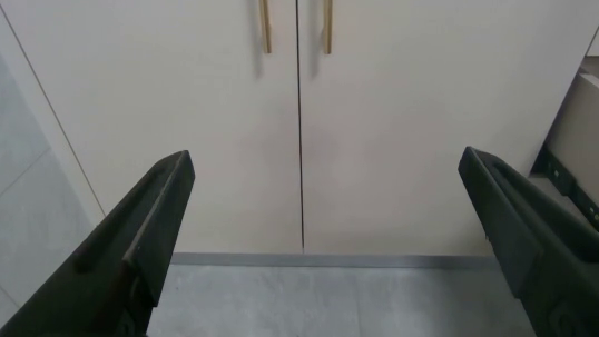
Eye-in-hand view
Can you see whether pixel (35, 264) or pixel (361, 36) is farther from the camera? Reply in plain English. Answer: I'd go with pixel (35, 264).
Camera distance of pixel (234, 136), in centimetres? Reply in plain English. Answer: Roughly 60.2 cm.
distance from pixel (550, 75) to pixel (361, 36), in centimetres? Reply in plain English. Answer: Looks like 28.0 cm.
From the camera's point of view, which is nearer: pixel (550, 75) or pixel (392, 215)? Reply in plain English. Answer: Pixel (550, 75) is closer to the camera.
